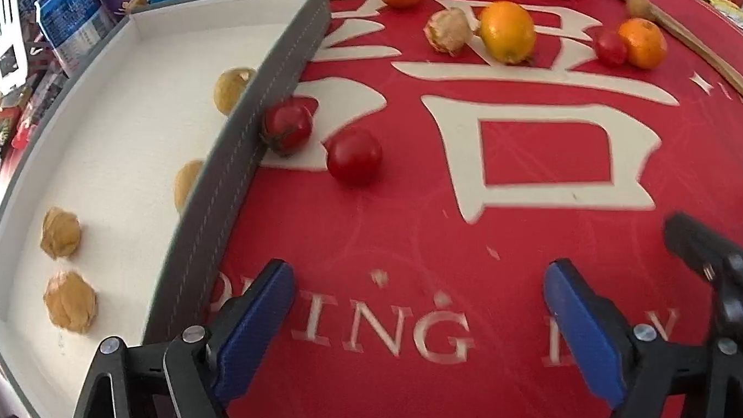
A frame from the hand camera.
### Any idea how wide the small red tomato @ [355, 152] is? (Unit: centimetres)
2.2

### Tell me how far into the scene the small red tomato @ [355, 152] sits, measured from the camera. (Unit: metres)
0.130

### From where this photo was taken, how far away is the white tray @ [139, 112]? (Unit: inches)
6.5

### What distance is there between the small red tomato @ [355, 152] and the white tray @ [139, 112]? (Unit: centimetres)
16.8

